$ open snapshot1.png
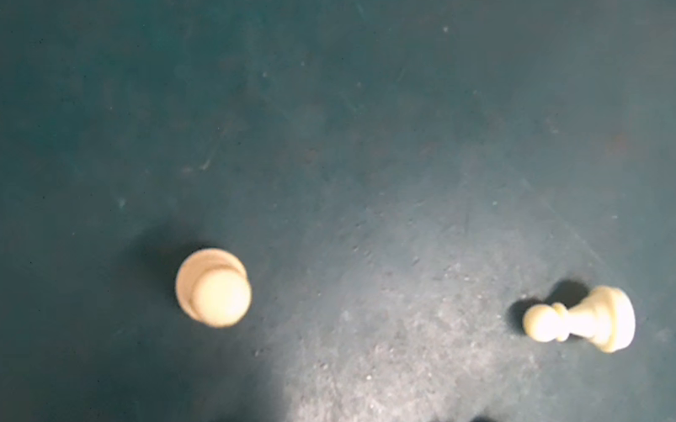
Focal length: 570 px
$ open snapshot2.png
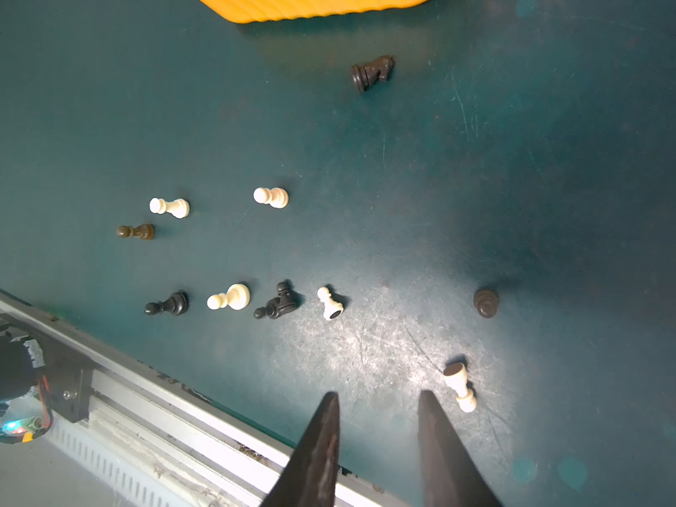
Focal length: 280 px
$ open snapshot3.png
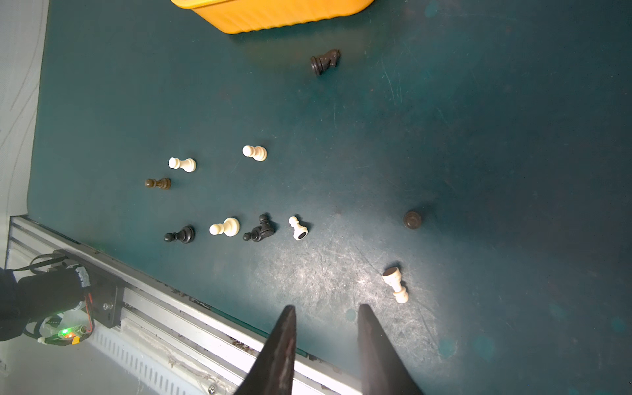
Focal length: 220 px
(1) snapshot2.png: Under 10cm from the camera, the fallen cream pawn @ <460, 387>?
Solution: no
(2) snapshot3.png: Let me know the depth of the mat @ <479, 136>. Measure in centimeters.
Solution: The mat @ <479, 136> is at a depth of 19.2cm.
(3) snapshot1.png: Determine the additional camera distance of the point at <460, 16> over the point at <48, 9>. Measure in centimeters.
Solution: From the viewpoint, the point at <460, 16> is farther than the point at <48, 9> by approximately 2.7cm.
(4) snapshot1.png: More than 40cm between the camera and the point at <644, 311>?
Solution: no
